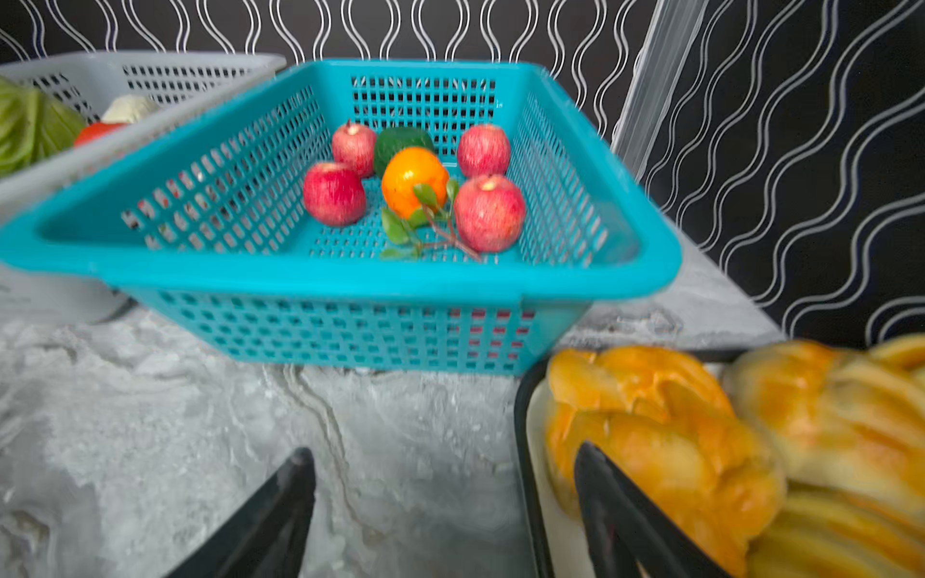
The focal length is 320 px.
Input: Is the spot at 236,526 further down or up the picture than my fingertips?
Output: down
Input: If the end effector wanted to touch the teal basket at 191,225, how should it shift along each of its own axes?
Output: 15.0 centimeters left, then 2.8 centimeters up, then 12.7 centimeters forward
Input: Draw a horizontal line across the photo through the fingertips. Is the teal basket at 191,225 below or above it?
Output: above
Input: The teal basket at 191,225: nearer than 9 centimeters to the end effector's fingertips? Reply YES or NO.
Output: NO
